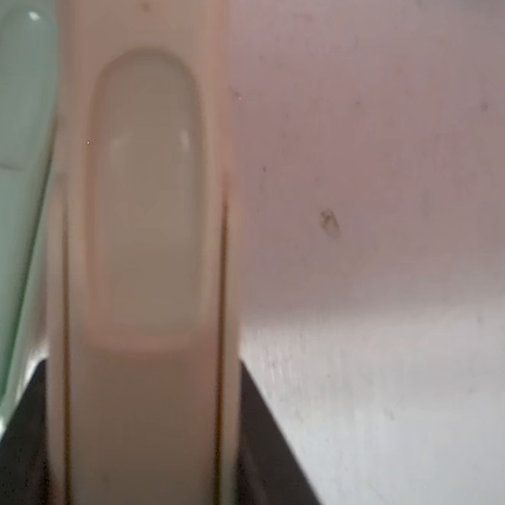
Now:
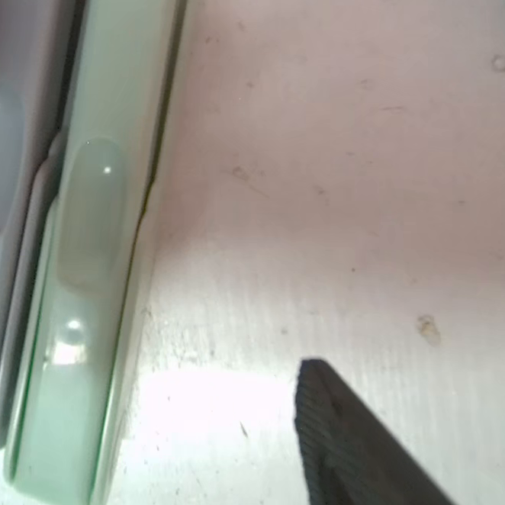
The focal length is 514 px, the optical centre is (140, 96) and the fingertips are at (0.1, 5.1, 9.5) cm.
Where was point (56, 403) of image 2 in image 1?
out of view
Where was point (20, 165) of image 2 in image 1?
out of view
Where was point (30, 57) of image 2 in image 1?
out of view
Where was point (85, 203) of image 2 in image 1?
[8, 70]
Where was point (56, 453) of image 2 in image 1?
out of view
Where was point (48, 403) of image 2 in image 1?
out of view
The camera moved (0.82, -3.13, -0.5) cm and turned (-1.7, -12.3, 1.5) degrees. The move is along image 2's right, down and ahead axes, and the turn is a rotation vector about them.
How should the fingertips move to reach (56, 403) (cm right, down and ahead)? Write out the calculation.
Same point in image 1: out of view, so can't triangulate
Estimated depth ≈ 12.6 cm
Right of the camera ≈ -2.0 cm
Down from the camera ≈ 7.0 cm
From the fingertips = (right, down, depth) - fingertips = (-2.0, 7.0, 12.6) - (0.1, 5.1, 9.5) = (-2.1, 1.9, 3.1) cm
If I closed now, would that point be between the fingertips? no
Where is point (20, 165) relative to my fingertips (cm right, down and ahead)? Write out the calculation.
Same point in image 1: out of view, so can't triangulate
Estimated depth ≈ 12.7 cm
Right of the camera = (x - centre x) × depth / focal length = (20 - 140) × 12.7 / 514 = -3.0 cm
Down from the camera = (y - centre y) × depth / focal length = (165 - 96) × 12.7 / 514 = 1.7 cm
From the fingertips = (right, down, depth) - fingertips = (-3.0, 1.7, 12.7) - (0.1, 5.1, 9.5) = (-3.1, -3.4, 3.2) cm
If I closed now, would that point be between the fingertips? no
